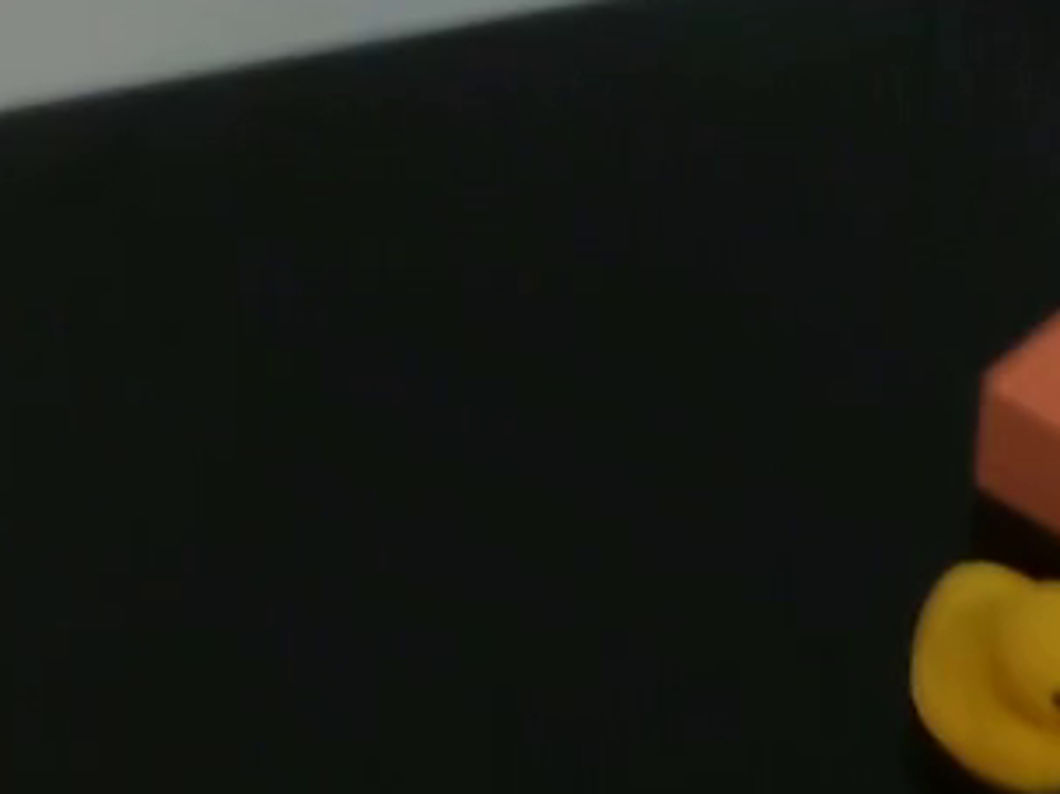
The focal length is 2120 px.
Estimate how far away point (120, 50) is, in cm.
72.0
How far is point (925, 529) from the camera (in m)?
0.54
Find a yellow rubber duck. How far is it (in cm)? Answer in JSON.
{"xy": [1026, 697], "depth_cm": 45.8}
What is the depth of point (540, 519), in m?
0.55
